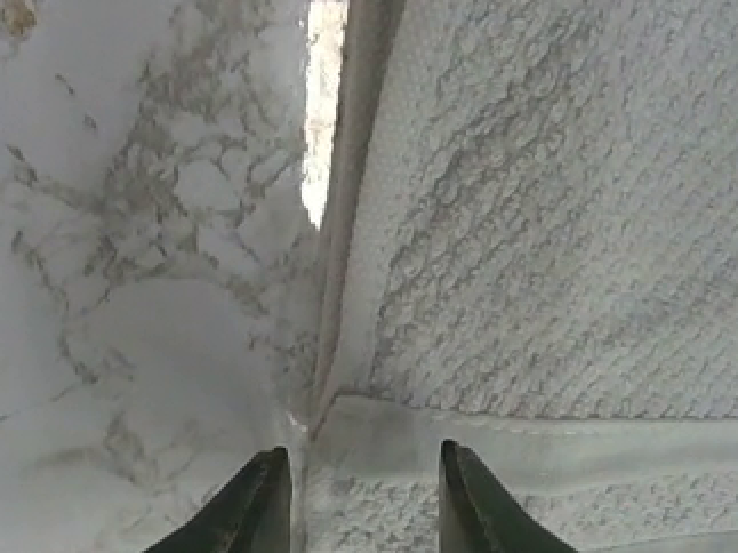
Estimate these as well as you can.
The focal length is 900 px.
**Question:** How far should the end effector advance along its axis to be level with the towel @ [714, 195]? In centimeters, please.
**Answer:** 4.1 centimeters

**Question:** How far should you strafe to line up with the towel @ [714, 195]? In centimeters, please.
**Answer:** 6.2 centimeters to the right

